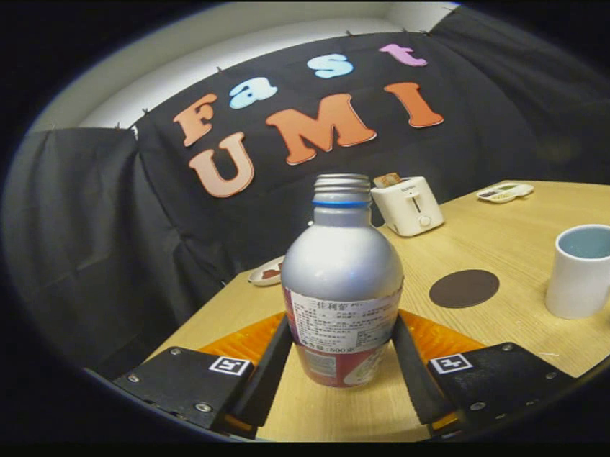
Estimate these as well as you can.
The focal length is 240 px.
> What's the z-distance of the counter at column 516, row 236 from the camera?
approx. 0.276 m
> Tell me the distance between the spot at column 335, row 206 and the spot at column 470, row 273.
approx. 0.287 m
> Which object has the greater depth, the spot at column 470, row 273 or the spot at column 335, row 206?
the spot at column 470, row 273
